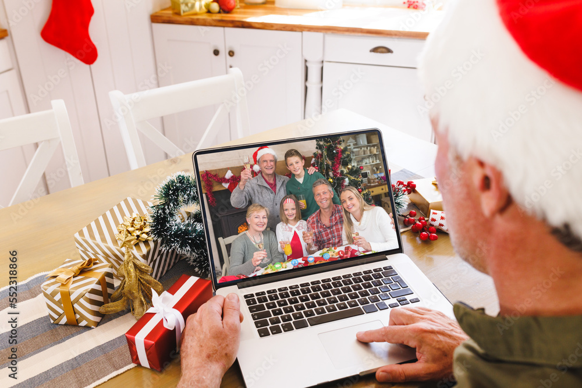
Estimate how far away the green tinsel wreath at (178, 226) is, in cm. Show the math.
Edges: (183, 172), (201, 275)
True size: about 20.0 cm
Apparent size = sqrt((201 - 183)^2 + (275 - 172)^2) = 105 px
Focal length: about 430 px
Distance = focal length * true size / apparent size = 430 * 20.0 / 105 = 81.9 cm
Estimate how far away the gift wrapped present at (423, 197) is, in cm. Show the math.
Edges: (413, 181), (428, 216)
True size: about 9.2 cm
Apparent size = sqrt((428 - 413)^2 + (216 - 181)^2) = 38 px
Distance = focal length * true size / apparent size = 430 * 9.2 / 38 = 104.1 cm
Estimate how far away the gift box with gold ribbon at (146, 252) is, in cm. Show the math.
Edges: (79, 253), (151, 203)
True size: about 16.6 cm
Apparent size = sqrt((151 - 79)^2 + (253 - 203)^2) = 88 px
Distance = focal length * true size / apparent size = 430 * 16.6 / 88 = 81.1 cm
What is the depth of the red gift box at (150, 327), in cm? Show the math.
Edges: (210, 281), (132, 361)
True size: about 16.9 cm
Apparent size = sqrt((210 - 132)^2 + (361 - 281)^2) = 112 px
Distance = focal length * true size / apparent size = 430 * 16.9 / 112 = 64.9 cm
